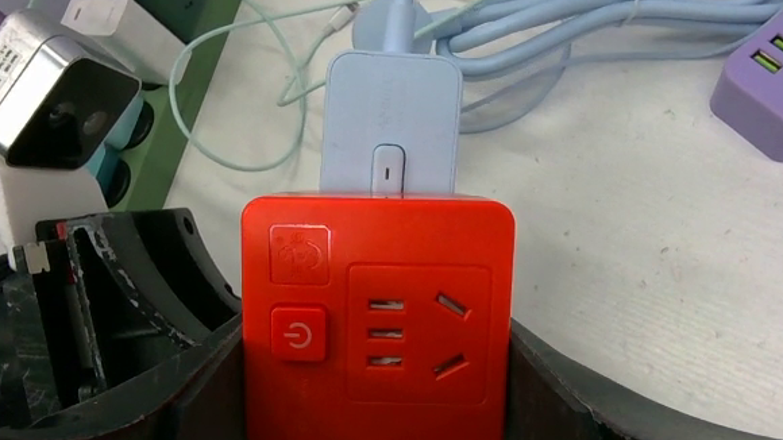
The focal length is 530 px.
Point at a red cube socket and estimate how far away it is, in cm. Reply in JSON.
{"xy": [378, 298], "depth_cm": 11.3}
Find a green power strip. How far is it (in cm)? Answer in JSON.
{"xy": [153, 161], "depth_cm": 36.0}
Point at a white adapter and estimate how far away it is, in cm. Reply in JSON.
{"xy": [111, 19], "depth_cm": 30.9}
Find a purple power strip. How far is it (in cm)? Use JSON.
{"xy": [756, 100], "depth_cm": 21.8}
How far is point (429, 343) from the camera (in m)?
0.114
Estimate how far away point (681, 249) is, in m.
0.242
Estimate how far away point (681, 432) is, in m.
0.064
